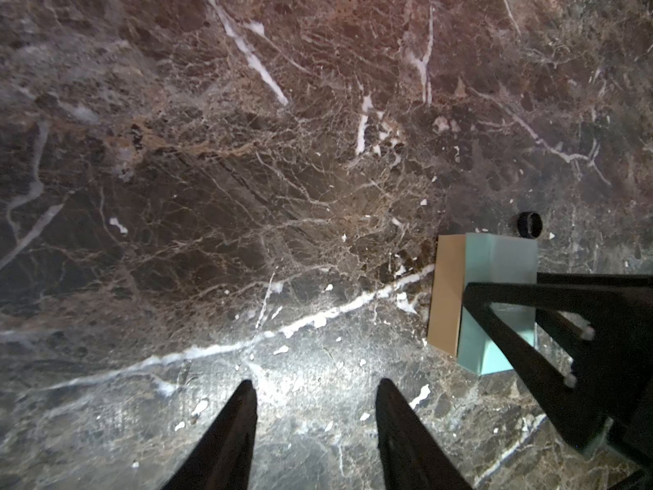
Input: how much farther is pixel (x=221, y=90) compared to pixel (x=113, y=116)
Output: approximately 2.1 cm
Input: how much farther is pixel (x=473, y=230) compared to pixel (x=272, y=419)
Output: approximately 6.9 cm
Input: how much farther is pixel (x=544, y=215) compared to pixel (x=163, y=41)
Output: approximately 13.6 cm
Input: What's the depth of pixel (x=292, y=275) in this frame?
Output: approximately 16.4 cm
Input: Estimate the true distance between pixel (x=163, y=41) and pixel (x=473, y=230).
Output: approximately 24.0 cm
